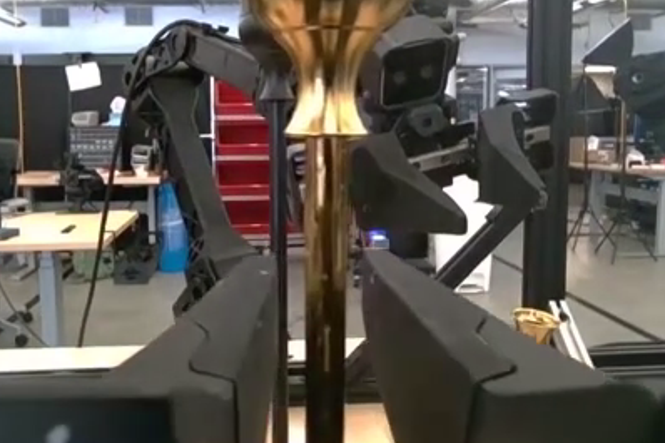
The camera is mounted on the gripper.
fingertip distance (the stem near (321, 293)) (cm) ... 3
